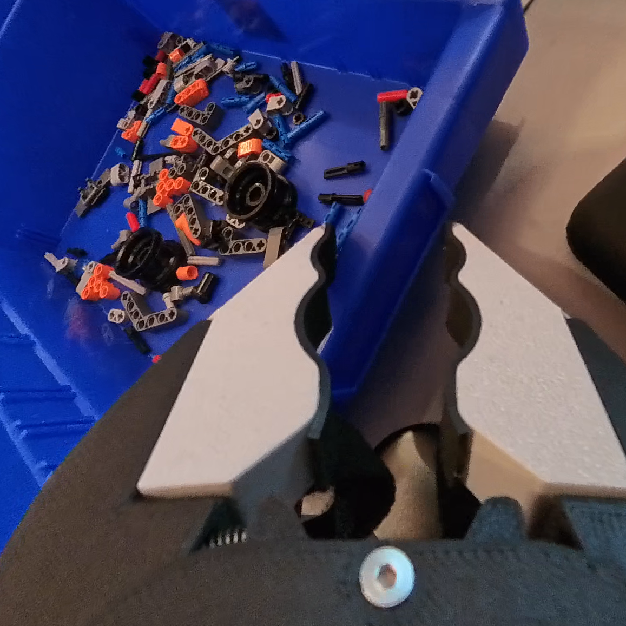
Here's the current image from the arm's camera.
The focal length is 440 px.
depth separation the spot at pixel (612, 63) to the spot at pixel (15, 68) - 5.7 inches.
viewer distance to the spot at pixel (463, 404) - 2.8 inches.
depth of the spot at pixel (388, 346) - 7.0 inches.
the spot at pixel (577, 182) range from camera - 5.6 inches.
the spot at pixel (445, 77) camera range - 5.0 inches.
